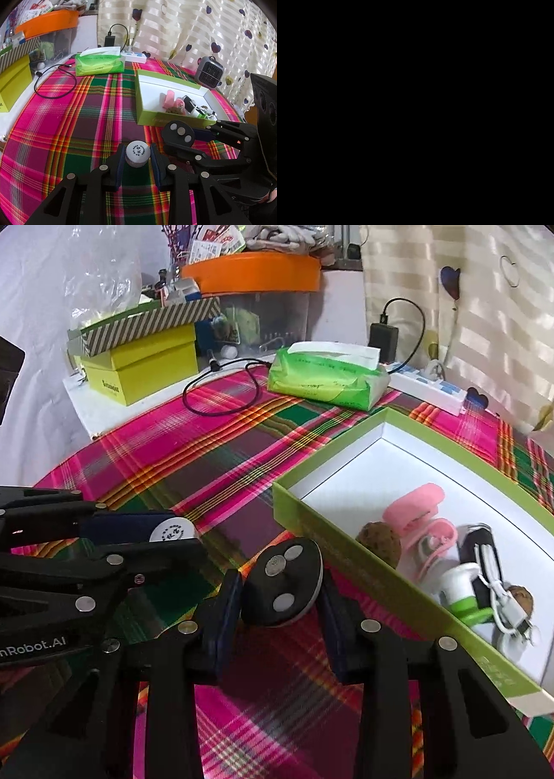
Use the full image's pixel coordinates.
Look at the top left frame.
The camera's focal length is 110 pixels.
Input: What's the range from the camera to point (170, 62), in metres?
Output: ~0.524 metres
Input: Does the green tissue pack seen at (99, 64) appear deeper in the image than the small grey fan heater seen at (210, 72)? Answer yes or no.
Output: No
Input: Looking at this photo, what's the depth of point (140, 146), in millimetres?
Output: ~113 millimetres
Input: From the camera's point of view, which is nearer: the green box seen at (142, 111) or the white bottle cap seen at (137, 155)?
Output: The white bottle cap
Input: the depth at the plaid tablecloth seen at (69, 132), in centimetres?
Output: ~14.0 centimetres
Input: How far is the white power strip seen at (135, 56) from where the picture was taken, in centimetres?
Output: ~38.7 centimetres
